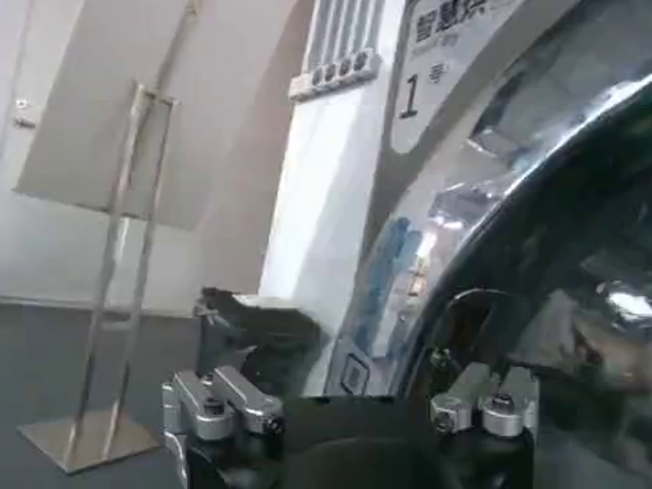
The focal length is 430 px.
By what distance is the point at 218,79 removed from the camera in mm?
1389

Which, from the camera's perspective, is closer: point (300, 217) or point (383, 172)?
point (383, 172)

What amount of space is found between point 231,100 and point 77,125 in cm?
50.5

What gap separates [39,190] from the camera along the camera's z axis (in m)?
1.128

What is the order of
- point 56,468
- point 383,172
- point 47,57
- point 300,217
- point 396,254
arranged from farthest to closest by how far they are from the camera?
point 47,57, point 300,217, point 56,468, point 383,172, point 396,254

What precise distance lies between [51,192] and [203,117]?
50.9cm

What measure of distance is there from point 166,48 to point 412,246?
1.245 m

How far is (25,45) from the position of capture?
8.125 ft

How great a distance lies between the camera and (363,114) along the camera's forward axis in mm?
1599

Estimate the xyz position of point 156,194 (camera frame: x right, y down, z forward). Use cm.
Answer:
(-54.3, -15.9, 138.0)

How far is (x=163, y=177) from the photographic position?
54.51 inches

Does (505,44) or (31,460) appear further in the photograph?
(31,460)

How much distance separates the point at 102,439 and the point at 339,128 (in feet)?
4.260

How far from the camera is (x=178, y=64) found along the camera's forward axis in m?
1.270

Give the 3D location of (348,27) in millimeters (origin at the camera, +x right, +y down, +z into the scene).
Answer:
(87, -839, 1681)

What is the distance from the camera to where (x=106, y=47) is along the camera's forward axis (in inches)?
43.53

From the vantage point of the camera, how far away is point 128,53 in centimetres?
115.2

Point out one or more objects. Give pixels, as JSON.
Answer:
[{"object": "door", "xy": [586, 267]}, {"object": "metal stand", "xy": [116, 267]}]
